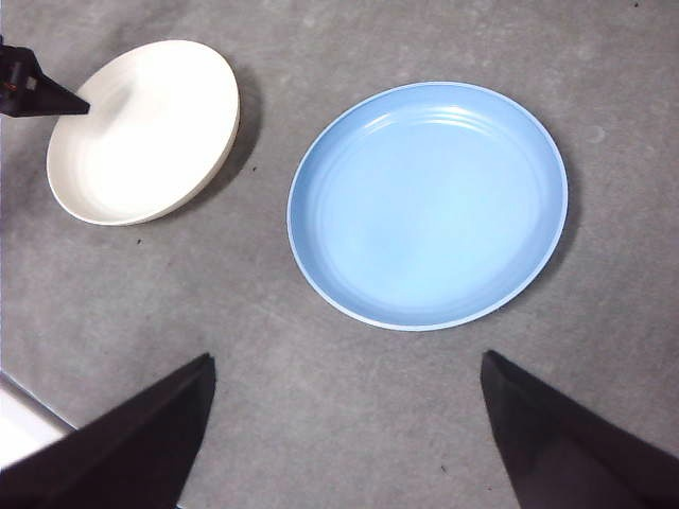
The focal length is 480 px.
The white plate at (128, 161) has a depth from the camera of 0.455 m.
The blue plate at (428, 204) has a depth from the camera of 0.363 m.
Relative to the jaws, the side-to-side position of the blue plate at (428, 204) is 0.060 m to the right.
The side of the gripper that the white plate at (128, 161) is on is the left.
